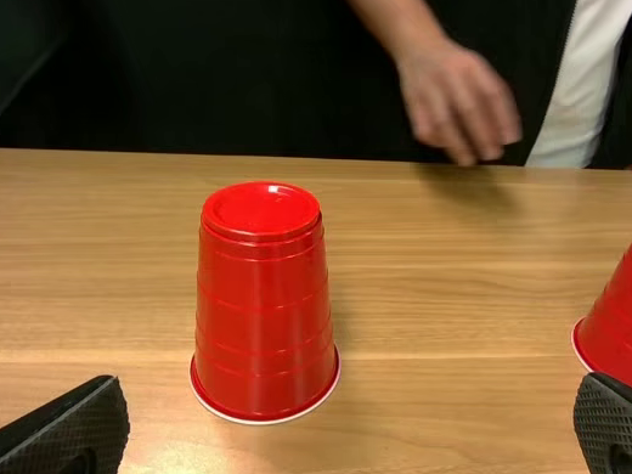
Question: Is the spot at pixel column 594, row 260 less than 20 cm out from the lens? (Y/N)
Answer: N.

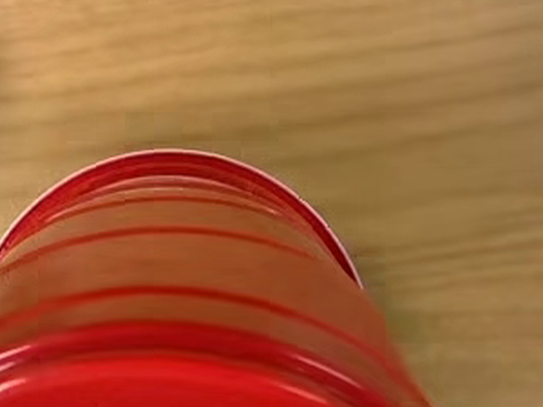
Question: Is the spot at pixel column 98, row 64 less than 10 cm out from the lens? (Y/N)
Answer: N.

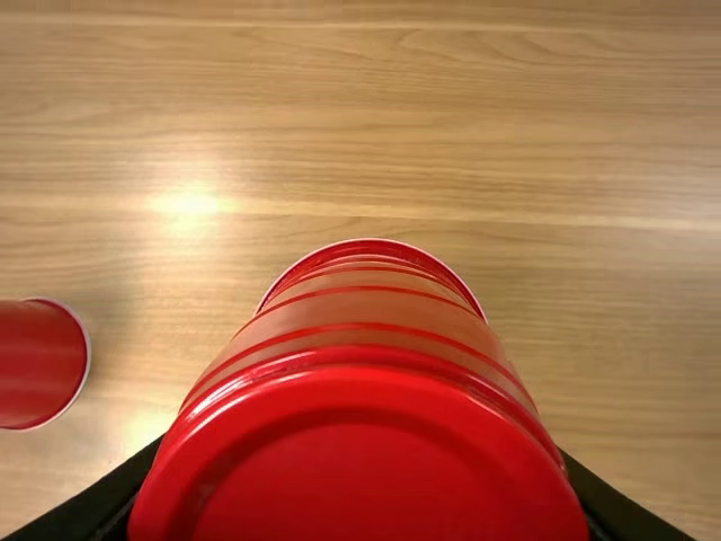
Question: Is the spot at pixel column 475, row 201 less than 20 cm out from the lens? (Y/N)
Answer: N.

